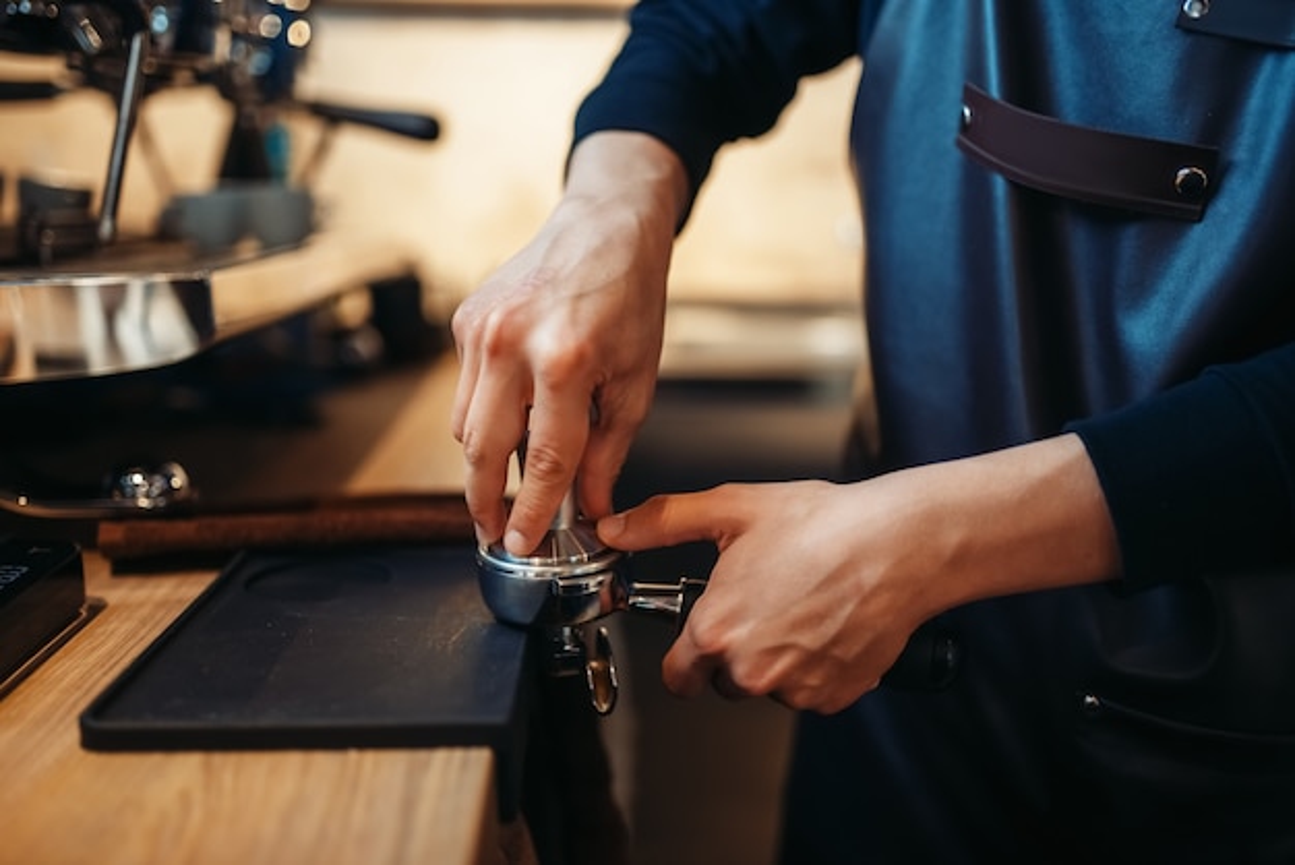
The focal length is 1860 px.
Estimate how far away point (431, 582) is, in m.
0.881
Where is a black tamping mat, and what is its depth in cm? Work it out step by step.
Position in the image: (329, 663)
Endpoints: (94, 700), (528, 654)
Span in the image = sqrt((528 - 94)^2 + (700 - 654)^2) = 436 px
Physical span ≈ 18.5 cm
Depth = focal length * physical span / span in the image = 1860 * 18.5 / 436 = 78.9 cm
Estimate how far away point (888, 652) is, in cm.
82.1
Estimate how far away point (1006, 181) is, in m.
0.937
